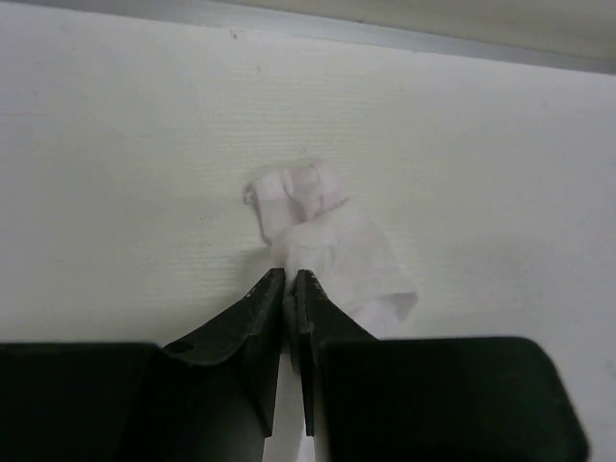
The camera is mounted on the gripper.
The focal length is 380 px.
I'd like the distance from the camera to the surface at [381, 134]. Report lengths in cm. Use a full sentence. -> In camera coordinates, the surface at [381, 134] has a depth of 25.1cm.
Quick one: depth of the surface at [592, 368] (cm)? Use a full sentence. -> The surface at [592, 368] appears at a camera distance of 26.4cm.
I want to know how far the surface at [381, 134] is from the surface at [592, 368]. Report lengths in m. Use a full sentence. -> Measured in 3D, the distance from the surface at [381, 134] to the surface at [592, 368] is 0.224m.
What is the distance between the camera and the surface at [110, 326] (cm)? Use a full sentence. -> The estimated depth of the surface at [110, 326] from the camera is 17.9cm.
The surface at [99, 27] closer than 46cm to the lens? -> Yes
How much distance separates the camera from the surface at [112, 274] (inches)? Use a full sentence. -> In this image, the depth of the surface at [112, 274] is roughly 7.2in.
